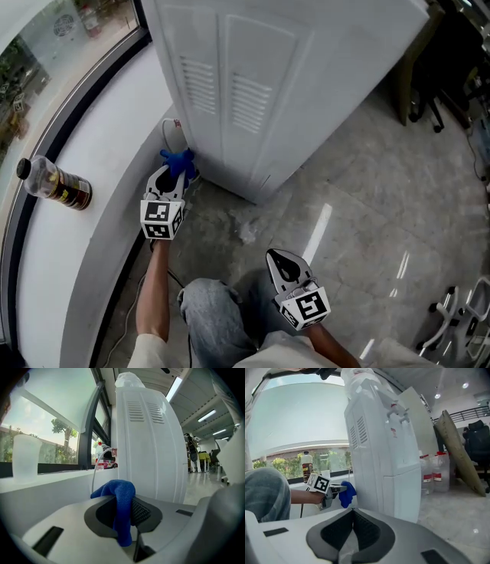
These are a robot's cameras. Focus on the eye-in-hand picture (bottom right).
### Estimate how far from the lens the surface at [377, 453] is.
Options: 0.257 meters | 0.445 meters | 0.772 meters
0.257 meters

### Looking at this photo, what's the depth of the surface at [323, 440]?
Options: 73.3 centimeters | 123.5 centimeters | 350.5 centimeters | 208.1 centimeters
73.3 centimeters

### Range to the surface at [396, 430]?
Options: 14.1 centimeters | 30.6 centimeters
30.6 centimeters

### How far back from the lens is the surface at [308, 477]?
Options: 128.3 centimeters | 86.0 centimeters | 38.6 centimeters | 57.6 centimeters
38.6 centimeters

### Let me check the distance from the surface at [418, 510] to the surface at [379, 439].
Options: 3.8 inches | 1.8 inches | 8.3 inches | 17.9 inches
17.9 inches

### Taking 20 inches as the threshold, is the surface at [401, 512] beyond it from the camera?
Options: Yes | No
No

